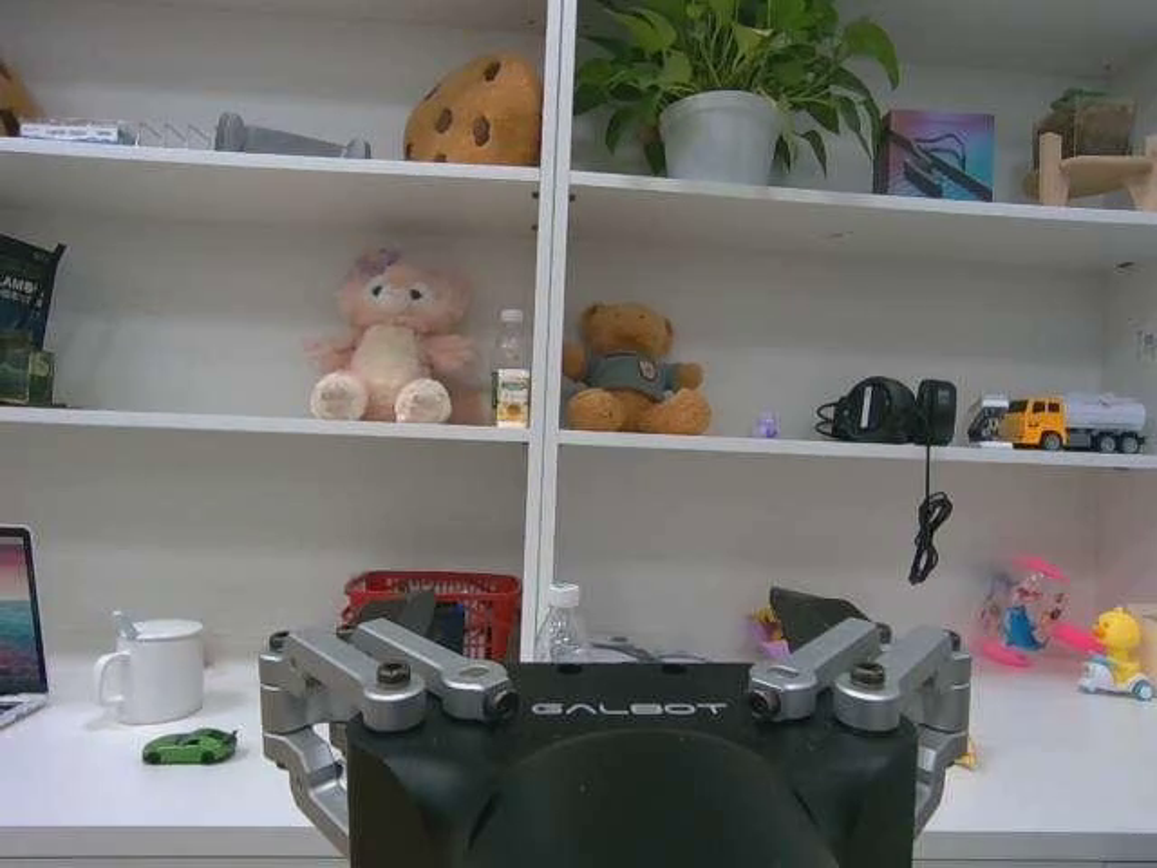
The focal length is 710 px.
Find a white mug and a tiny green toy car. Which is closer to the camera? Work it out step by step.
White mug: pixel (156, 671), depth ≈ 76.9 cm
Tiny green toy car: pixel (188, 744), depth ≈ 68.2 cm
Depths: 68.2 < 76.9
Closer: tiny green toy car
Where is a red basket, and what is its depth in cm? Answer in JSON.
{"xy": [492, 615], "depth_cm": 97.8}
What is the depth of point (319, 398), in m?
0.926
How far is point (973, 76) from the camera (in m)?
1.241
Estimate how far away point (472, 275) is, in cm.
116.4
